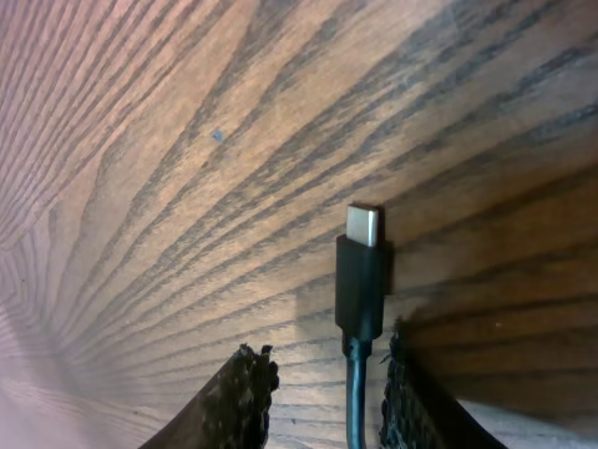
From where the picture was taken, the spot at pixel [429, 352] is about 90mm away.
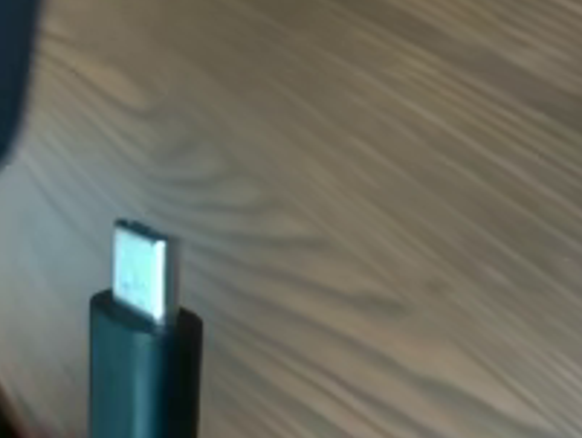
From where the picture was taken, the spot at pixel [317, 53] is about 395mm away.
